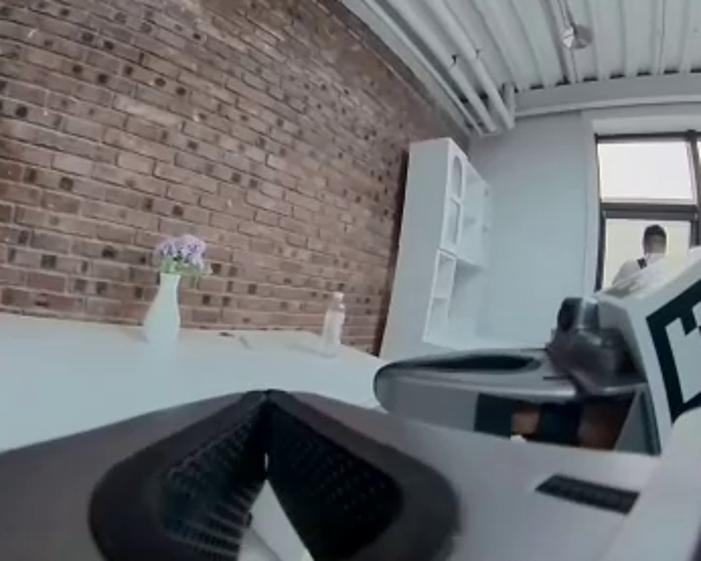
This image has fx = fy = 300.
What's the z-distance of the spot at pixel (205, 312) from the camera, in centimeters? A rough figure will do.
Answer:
It's roughly 100 cm from the lens.
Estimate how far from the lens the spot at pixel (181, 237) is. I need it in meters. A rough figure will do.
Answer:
Roughly 0.72 m from the viewpoint.
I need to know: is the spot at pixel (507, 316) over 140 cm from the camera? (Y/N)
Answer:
Y
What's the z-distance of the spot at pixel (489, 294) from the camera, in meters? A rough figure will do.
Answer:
It's roughly 2.61 m from the lens.
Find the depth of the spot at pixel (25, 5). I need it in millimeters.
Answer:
I'd estimate 328 mm.
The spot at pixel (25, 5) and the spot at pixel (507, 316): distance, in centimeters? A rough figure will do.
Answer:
Somewhere around 327 cm.
